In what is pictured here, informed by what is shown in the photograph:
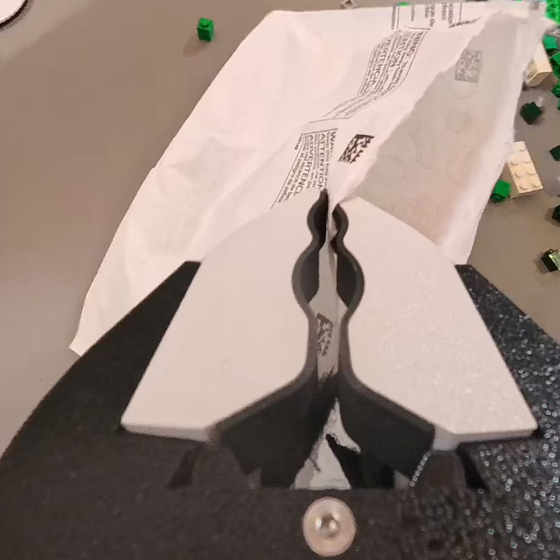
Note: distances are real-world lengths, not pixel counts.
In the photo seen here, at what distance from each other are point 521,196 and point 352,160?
169 millimetres

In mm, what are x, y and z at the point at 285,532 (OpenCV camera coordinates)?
(1, 28, 54)

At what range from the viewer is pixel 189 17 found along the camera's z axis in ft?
0.844

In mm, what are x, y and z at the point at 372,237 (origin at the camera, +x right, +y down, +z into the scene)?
(23, -11, 101)

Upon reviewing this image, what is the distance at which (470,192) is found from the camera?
0.140 meters

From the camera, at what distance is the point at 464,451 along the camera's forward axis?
63 mm

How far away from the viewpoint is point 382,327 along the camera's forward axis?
0.080 metres

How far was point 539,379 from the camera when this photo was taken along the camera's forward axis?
0.228ft

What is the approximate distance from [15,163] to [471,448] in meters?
0.255

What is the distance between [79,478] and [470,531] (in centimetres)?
5.0

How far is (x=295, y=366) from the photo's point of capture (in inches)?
2.97

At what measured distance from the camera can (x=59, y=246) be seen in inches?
9.14

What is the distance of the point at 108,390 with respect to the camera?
7.5cm

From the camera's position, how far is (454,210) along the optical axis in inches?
5.56

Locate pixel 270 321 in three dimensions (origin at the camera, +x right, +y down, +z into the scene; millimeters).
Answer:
(-1, 7, 84)
